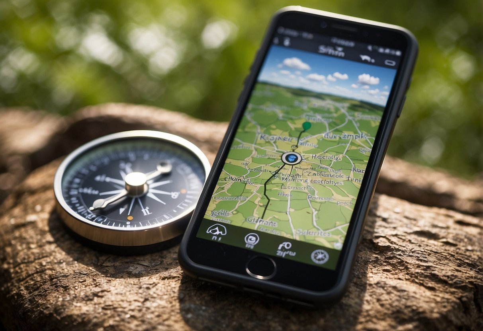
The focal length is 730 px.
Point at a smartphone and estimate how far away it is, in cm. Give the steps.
Position in the image: (302, 158)
Edges: (246, 288), (357, 18)
Apparent span = √((357 - 246)² + (288 - 18)²) = 292 px
Physical span ≈ 13.5 cm
Distance from the camera = focal length · physical span / apparent span = 730 · 13.5 / 292 = 33.8 cm
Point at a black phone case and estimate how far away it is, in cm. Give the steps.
Position in the image: (364, 189)
Edges: (253, 291), (381, 23)
Apparent span = √((381 - 253)² + (291 - 23)²) = 297 px
Physical span ≈ 12.8 cm
Distance from the camera = focal length · physical span / apparent span = 730 · 12.8 / 297 = 31.5 cm
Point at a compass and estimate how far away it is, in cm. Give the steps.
Position in the image: (130, 188)
Edges: (58, 201), (208, 170)
Apparent span = √((208 - 58)² + (201 - 170)²) = 153 px
Physical span ≈ 7.4 cm
Distance from the camera = focal length · physical span / apparent span = 730 · 7.4 / 153 = 35.3 cm
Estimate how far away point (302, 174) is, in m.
0.34
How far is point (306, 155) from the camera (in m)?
0.34
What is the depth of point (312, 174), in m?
0.33
